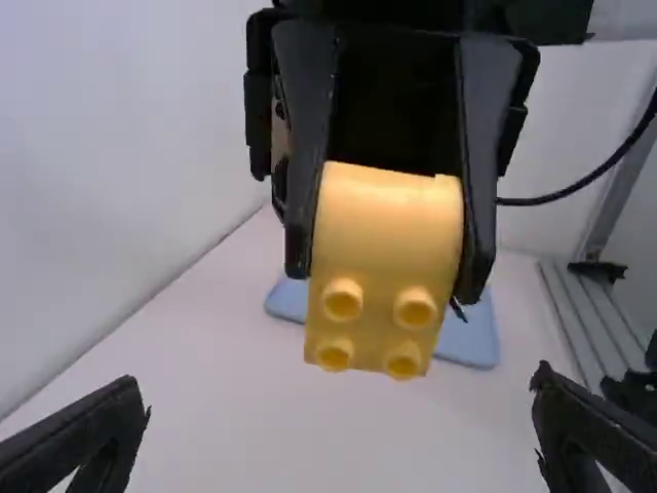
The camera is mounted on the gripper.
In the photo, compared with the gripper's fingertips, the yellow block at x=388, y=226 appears higher.
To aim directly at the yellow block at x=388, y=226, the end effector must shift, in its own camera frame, up.
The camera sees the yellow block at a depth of 3 in.
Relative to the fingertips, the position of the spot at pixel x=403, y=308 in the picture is higher.
